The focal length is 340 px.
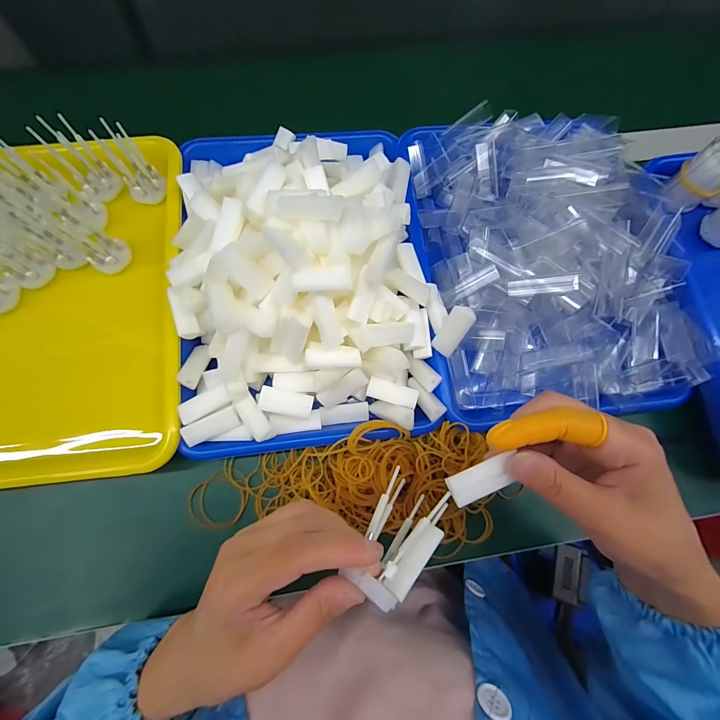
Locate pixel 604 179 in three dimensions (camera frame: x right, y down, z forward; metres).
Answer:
(0.236, -0.174, 0.331)

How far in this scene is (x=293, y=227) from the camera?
26.7cm

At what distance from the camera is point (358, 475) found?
0.29 metres

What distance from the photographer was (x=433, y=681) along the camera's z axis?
218mm

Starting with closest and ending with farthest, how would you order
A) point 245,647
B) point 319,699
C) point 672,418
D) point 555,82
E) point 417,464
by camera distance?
point 245,647, point 319,699, point 417,464, point 672,418, point 555,82

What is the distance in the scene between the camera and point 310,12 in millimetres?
1409

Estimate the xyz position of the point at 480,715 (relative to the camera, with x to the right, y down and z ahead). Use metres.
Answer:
(0.071, 0.210, 0.202)

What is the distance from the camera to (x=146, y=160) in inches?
13.61

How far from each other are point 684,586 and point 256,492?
0.984 feet

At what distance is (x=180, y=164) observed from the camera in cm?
35.7

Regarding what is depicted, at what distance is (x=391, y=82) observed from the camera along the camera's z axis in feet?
5.45

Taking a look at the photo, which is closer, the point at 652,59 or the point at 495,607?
the point at 495,607

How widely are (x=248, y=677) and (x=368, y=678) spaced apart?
0.278 ft

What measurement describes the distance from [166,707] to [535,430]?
10.23 inches

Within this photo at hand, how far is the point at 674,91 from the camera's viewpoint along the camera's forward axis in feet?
3.56

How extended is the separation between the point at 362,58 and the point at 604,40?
98.8 centimetres

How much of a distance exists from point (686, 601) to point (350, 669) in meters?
0.20

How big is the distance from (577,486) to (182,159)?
0.45 meters

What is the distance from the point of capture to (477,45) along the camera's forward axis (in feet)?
4.93

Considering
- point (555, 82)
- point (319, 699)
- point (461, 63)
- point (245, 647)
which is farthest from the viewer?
point (461, 63)

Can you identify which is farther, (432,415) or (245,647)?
(432,415)

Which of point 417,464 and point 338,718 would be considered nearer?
point 338,718

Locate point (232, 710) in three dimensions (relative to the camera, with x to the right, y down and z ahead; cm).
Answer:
(-7.5, 20.6, 20.1)
